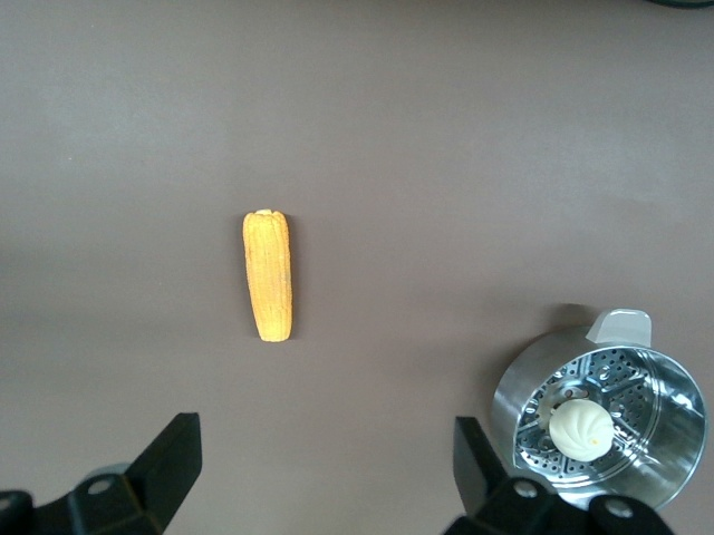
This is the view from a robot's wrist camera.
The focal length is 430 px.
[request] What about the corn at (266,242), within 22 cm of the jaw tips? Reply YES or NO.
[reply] NO
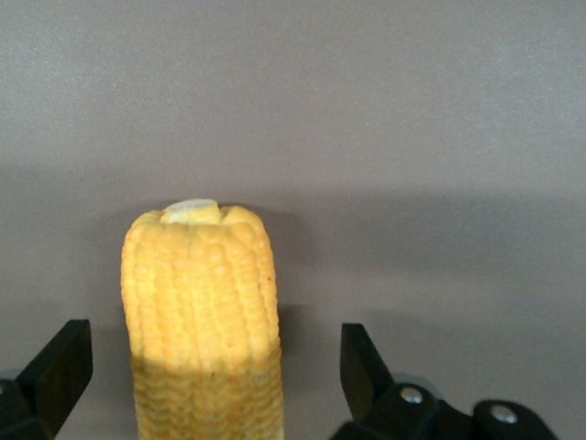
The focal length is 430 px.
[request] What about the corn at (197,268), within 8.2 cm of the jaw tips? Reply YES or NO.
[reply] YES
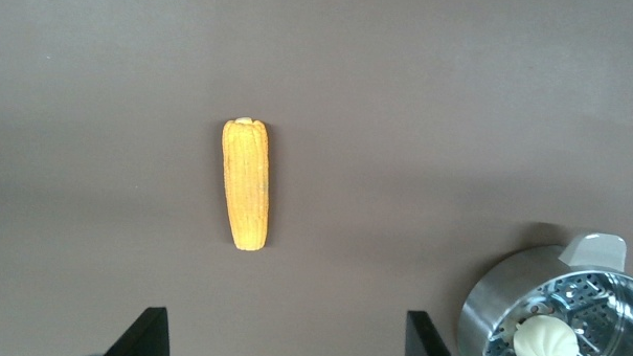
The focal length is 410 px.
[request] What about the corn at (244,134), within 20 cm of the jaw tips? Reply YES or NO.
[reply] NO
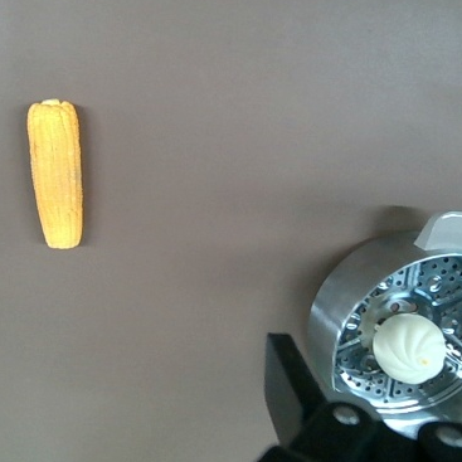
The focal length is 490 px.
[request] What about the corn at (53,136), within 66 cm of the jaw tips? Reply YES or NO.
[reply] YES
